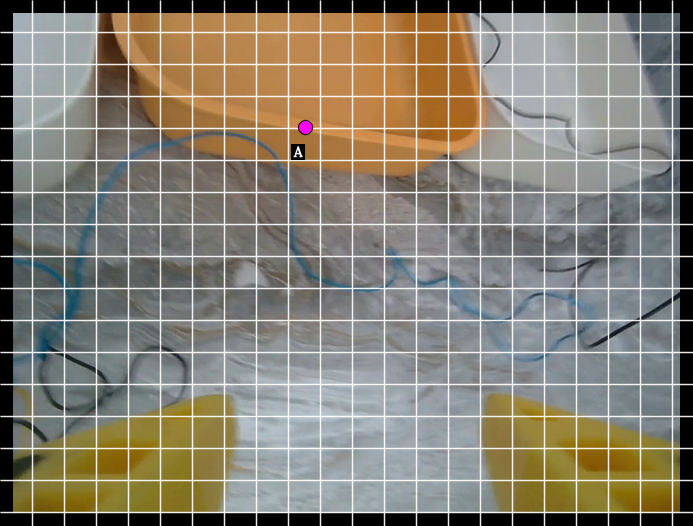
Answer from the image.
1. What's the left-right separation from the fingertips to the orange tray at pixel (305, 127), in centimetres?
left by 3.0 cm
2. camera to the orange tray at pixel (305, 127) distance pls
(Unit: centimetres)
roughly 23.3 cm
